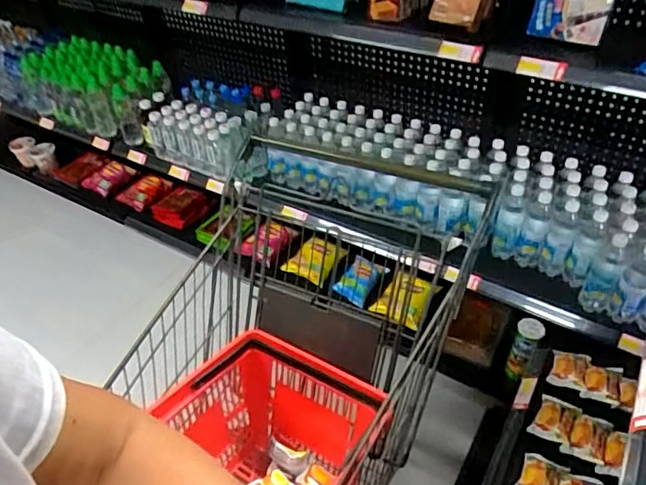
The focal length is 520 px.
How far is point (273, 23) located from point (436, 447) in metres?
1.192

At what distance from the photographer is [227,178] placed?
165.1 cm

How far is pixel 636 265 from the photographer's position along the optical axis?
1165 millimetres

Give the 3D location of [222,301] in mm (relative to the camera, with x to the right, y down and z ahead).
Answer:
(-206, 121, 1065)

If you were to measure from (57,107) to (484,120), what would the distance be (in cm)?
142.1

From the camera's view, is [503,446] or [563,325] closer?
[503,446]

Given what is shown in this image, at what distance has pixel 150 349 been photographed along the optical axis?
0.873 m

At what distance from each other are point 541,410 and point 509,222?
0.506m

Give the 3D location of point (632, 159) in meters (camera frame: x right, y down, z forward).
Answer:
(0.776, -0.209, 1.297)

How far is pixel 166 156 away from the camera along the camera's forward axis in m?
1.699

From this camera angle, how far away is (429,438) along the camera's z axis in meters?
1.412

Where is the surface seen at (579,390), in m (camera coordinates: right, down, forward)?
(0.543, 0.314, 1.094)

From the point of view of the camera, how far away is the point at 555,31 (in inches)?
42.74

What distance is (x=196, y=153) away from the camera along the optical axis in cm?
163.3

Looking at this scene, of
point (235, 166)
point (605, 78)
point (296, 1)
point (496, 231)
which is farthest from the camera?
point (235, 166)

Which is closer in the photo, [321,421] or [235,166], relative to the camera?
[321,421]

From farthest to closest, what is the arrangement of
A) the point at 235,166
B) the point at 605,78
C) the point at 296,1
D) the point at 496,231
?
the point at 235,166 → the point at 496,231 → the point at 296,1 → the point at 605,78

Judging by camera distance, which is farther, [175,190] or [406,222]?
[175,190]

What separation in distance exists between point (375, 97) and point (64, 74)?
1.024m

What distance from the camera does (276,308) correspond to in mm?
1035

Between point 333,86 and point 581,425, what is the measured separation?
3.685 ft

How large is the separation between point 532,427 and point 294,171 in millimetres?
937

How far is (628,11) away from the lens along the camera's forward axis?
108.5 cm
